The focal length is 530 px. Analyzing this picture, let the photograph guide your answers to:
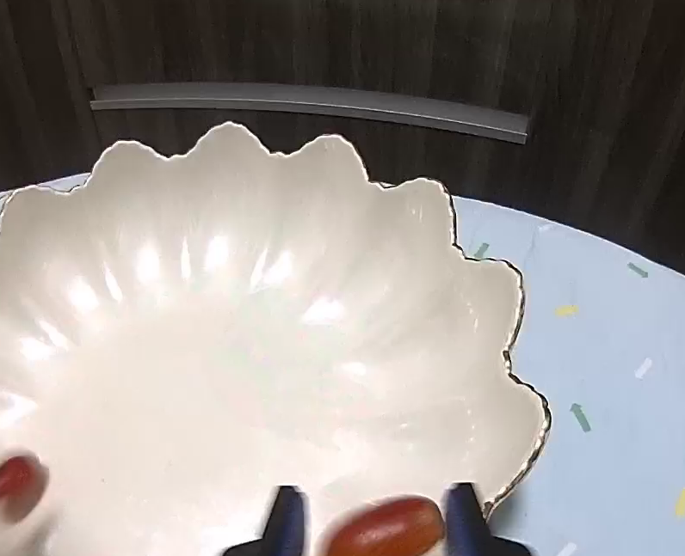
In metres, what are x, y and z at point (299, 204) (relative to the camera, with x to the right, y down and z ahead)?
(-0.022, -0.038, 0.272)

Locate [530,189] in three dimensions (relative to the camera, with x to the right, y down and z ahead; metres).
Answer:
(0.227, -0.114, 0.618)

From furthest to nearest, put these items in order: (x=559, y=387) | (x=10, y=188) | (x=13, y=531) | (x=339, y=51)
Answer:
1. (x=10, y=188)
2. (x=339, y=51)
3. (x=559, y=387)
4. (x=13, y=531)

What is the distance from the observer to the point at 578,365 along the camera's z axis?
0.246 m

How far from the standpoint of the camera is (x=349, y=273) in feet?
0.844

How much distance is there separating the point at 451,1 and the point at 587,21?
140 mm

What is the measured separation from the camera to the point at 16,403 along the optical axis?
0.224 m

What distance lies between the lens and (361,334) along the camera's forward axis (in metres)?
0.245

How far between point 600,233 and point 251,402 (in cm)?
55.7

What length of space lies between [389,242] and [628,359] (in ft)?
0.451

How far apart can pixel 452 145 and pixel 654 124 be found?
0.239 meters

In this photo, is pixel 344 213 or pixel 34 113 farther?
pixel 34 113

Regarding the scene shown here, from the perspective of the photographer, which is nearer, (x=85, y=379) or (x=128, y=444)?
(x=128, y=444)

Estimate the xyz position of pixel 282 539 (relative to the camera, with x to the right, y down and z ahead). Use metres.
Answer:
(-0.012, 0.049, 0.092)

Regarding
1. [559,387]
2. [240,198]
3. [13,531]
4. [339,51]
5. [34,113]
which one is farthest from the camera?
[34,113]

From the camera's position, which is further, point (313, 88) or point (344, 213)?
point (313, 88)

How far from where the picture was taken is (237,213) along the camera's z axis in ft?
0.918

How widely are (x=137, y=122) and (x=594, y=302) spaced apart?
63.7cm

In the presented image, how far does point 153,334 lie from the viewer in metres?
0.260

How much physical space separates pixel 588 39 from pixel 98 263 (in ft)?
1.629

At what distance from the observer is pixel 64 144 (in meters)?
0.739

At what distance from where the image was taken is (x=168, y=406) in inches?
9.04

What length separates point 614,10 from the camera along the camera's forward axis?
44.1cm
